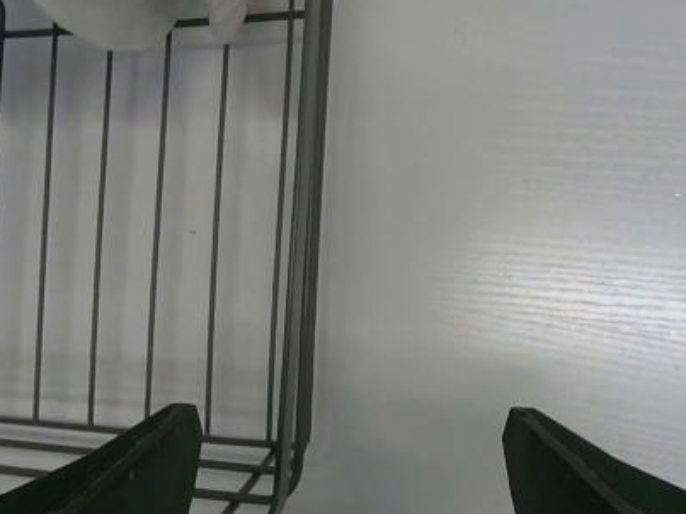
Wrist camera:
the spot at <669, 310> depth ... 270mm
the spot at <140, 346> depth ... 326mm
the spot at <218, 46> depth ... 336mm
the spot at <513, 397> depth ... 281mm
the spot at <354, 337> depth ... 301mm
